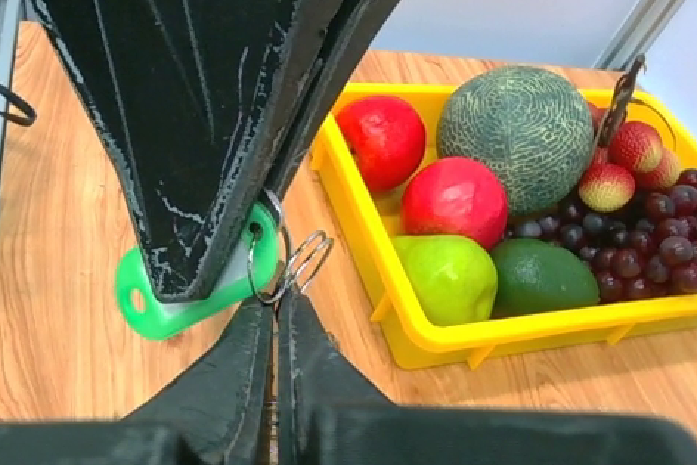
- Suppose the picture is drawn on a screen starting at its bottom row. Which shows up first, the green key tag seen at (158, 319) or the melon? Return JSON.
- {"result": "the green key tag"}
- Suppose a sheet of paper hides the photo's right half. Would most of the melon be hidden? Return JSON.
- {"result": "yes"}
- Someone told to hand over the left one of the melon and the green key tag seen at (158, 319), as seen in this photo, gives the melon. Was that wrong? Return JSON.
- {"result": "yes"}
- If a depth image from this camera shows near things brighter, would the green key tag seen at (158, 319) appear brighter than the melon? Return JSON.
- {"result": "yes"}
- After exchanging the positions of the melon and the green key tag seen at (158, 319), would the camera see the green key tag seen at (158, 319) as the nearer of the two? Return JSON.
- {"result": "no"}
